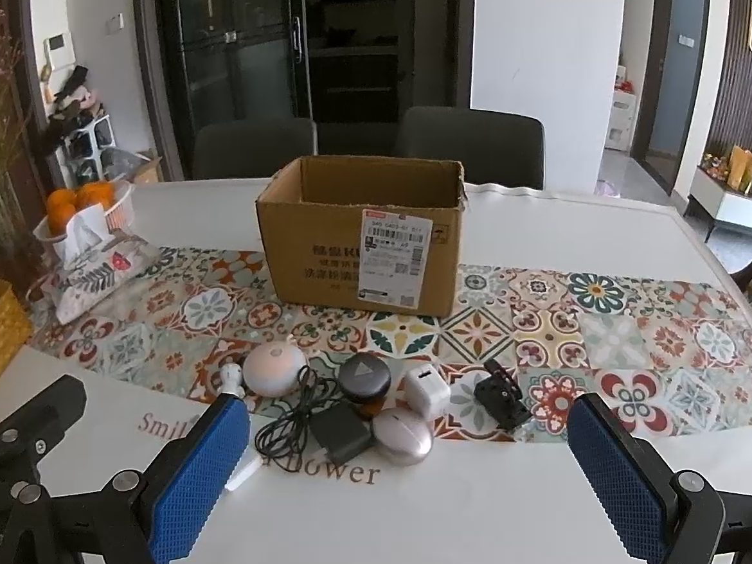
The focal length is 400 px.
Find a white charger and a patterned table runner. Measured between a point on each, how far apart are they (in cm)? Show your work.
White charger: pixel (428, 394), depth ~ 35.1 cm
Patterned table runner: pixel (675, 357), depth ~ 42.7 cm
Difference across the image ~ 33.1 cm
Depth difference = 42.7 - 35.1 = 7.6 cm
Distance = sqrt(difference across the image**2 + depth difference**2) = sqrt(33.1**2 + 7.6**2) = 34.0 cm
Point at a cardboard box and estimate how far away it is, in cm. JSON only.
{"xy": [313, 209], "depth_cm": 41.3}
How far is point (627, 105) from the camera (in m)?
3.040
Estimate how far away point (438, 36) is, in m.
1.469
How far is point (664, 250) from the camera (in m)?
0.627
